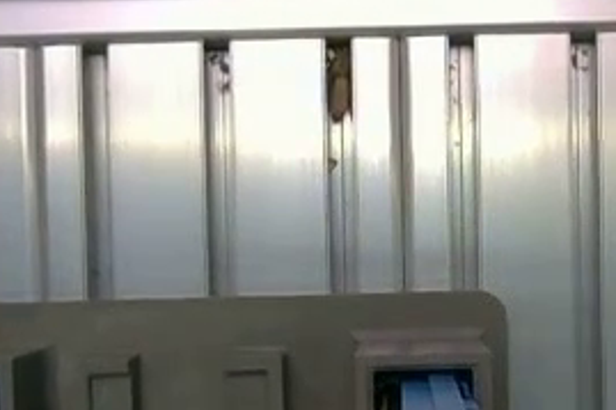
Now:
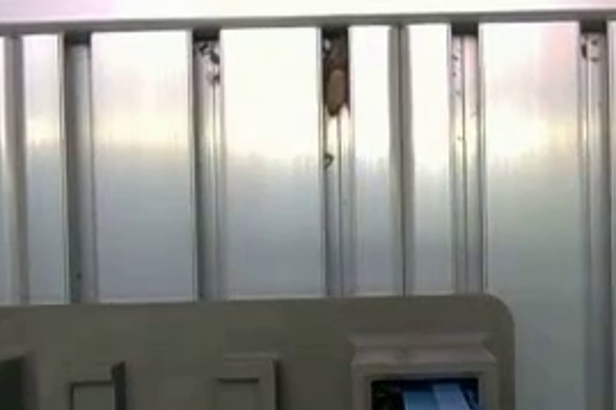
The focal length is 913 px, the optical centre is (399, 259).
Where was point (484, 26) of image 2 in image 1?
[479, 37]
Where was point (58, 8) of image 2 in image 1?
[76, 20]
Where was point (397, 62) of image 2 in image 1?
[397, 72]
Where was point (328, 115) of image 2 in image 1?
[332, 122]
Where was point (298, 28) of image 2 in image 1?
[304, 39]
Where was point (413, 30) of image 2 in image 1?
[412, 42]
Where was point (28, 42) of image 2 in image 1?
[48, 52]
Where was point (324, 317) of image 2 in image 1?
[328, 312]
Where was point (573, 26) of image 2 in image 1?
[564, 37]
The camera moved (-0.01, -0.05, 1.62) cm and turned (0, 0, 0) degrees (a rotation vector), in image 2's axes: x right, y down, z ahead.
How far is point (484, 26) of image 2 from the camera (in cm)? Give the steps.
Same point in image 1: (479, 37)
Lens distortion: small
With the camera's turn undone = (479, 37) rotated by (0, 0, 0) degrees = (479, 37)
Parallax in y = 37 - 26 = 11 px
Pixels from centre = 37 - 259 = -222 px
Depth = (focal length · move down - pixels from centre · move ahead) / parallax = (913 · (-0.05) - (-222) · 1.62) / 11 = (-45.65 - (-359.64)) / 11 = 313.99 / 11 = 28.5 cm
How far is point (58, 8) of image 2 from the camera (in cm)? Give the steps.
Same point in image 1: (76, 20)
Lens distortion: small
With the camera's turn undone = (76, 20) rotated by (0, 0, 0) degrees = (76, 20)
Parallax in x = 76 - 58 = 18 px
Pixels from centre = 76 - 399 = -323 px
Depth = (focal length · move right - pixels from centre · move ahead) / parallax = (913 · (-0.01) - (-323) · 1.62) / 18 = (-9.13 - (-523.26)) / 18 = 514.13 / 18 = 28.6 cm
